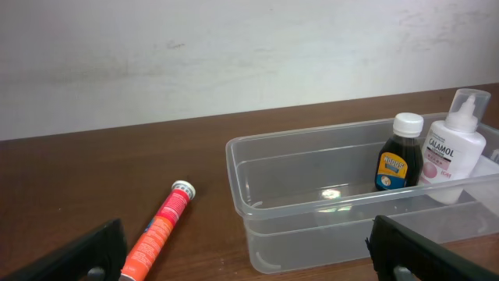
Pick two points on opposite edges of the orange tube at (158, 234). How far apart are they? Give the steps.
Real size ≈ 2.6 cm
Opposite edges: (146, 227), (166, 239)
Size in pixels = √((166 - 146)² + (239 - 227)²) = 23 px
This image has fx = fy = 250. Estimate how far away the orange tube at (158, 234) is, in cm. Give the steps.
Depth = focal length · real size / size in pixels = 250 · 2.6 / 23 = 28.3 cm
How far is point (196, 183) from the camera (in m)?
0.401
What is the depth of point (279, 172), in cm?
34.5
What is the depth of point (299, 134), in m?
0.321
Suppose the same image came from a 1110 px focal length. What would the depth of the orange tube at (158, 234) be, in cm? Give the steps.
Depth = focal length · real size / size in pixels = 1110 · 2.6 / 23 = 125.5 cm
